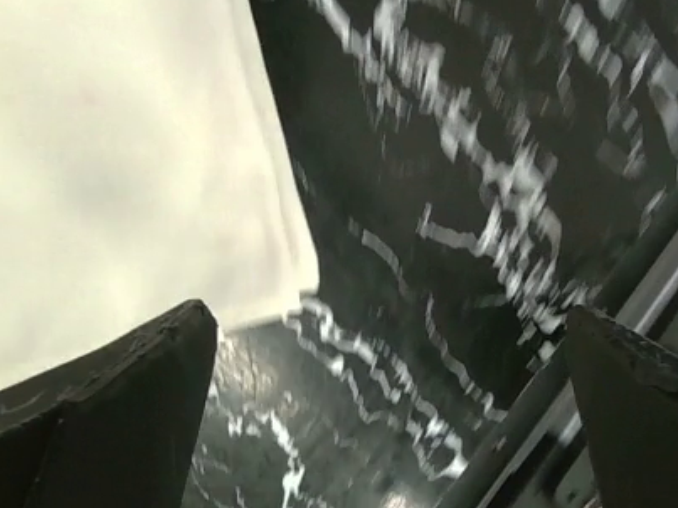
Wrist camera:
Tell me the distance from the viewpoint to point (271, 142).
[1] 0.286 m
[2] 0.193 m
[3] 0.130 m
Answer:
[1]
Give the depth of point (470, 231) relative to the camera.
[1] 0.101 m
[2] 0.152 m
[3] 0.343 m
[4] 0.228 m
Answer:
[3]
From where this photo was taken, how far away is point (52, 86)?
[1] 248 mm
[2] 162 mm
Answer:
[1]
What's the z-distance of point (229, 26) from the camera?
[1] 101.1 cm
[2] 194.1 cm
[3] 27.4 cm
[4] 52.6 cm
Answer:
[3]
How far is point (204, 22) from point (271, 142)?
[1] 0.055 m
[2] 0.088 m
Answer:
[1]
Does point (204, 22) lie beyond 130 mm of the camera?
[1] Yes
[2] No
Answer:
[1]
